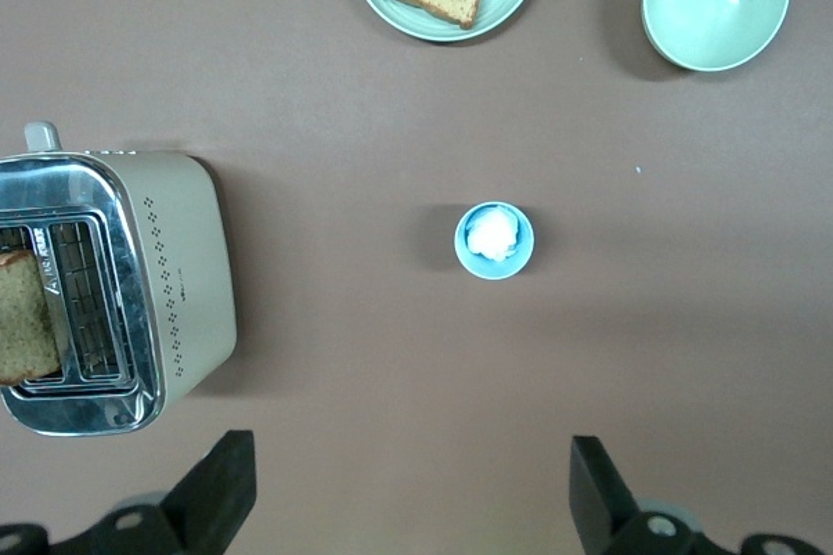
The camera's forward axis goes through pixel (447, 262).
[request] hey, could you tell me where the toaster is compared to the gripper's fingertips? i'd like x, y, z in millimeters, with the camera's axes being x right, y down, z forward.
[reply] (-261, -91, 278)
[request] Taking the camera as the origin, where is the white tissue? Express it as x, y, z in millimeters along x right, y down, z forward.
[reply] (48, -34, 557)
